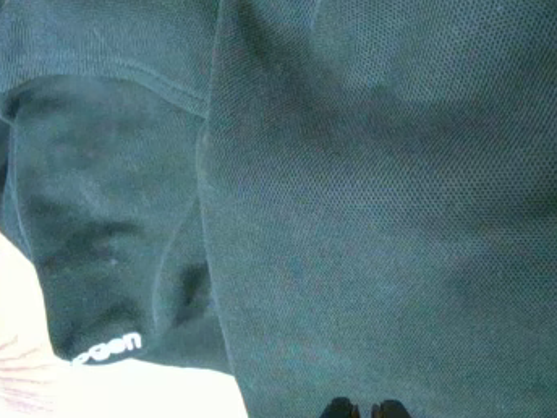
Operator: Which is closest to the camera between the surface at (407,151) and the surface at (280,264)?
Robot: surface at (407,151)
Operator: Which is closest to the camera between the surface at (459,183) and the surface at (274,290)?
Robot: surface at (459,183)
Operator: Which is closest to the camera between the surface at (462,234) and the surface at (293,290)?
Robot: surface at (462,234)
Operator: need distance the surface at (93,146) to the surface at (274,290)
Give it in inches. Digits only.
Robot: 4.4
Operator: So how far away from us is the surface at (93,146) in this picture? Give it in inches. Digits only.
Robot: 9.2
